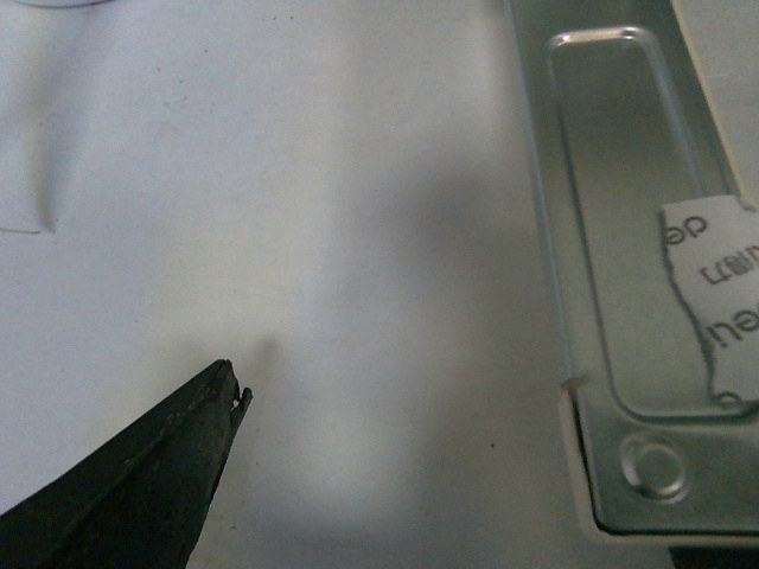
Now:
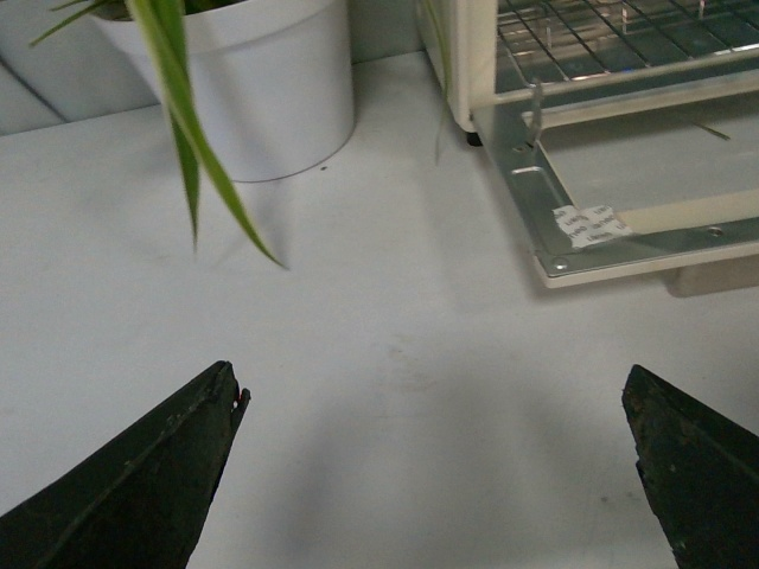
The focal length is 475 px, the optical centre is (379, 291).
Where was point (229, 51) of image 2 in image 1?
out of view
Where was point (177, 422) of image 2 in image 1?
on the gripper
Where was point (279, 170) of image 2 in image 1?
out of view
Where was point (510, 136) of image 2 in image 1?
out of view
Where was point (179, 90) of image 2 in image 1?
out of view
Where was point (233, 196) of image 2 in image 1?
out of view
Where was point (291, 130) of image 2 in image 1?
out of view
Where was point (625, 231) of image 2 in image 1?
out of view
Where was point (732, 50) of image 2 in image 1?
out of view
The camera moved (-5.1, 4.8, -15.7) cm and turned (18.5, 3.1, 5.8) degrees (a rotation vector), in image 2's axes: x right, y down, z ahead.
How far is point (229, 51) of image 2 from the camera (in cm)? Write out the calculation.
In image 1: out of view, so can't triangulate
Depth by eye ≈ 27.9 cm
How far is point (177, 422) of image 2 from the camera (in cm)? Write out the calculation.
In image 1: it moves with the camera, so can't triangulate
Depth by eye ≈ 7.7 cm
